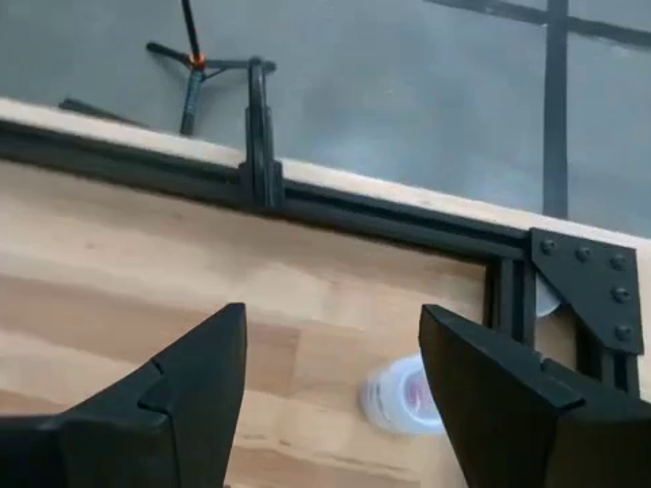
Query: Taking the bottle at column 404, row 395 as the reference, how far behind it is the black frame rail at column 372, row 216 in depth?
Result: Approximately 75 millimeters
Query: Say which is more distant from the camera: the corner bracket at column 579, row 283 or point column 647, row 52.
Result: Point column 647, row 52
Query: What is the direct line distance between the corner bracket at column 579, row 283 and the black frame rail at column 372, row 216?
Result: Approximately 116 millimeters
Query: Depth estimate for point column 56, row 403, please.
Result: Approximately 215 millimeters
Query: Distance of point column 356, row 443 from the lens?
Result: Approximately 225 millimeters
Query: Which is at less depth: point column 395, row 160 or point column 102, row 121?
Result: Point column 102, row 121
